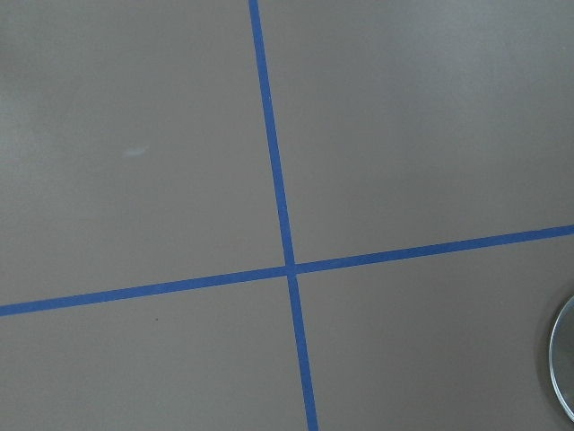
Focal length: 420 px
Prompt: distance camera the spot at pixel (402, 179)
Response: 442 millimetres

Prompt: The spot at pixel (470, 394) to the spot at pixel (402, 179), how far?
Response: 230 millimetres

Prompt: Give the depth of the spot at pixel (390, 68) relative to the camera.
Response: 454 millimetres

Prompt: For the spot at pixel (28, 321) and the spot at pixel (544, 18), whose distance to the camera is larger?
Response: the spot at pixel (544, 18)

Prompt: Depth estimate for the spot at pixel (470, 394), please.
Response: 421 millimetres

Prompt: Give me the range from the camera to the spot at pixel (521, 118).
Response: 456 millimetres

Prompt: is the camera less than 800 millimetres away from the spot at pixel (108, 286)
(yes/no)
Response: yes

